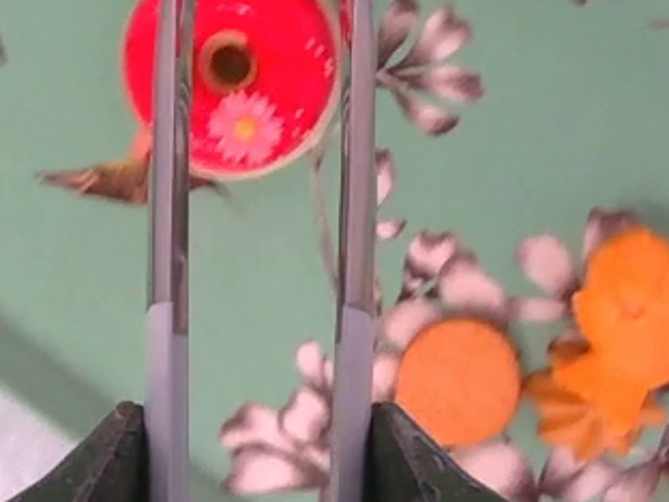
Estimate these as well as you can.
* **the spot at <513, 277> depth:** 0.311 metres
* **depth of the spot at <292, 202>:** 0.308 metres
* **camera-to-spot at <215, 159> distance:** 0.276 metres
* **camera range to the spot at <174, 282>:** 0.133 metres
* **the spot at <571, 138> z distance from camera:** 0.306 metres
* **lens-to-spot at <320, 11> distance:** 0.273 metres
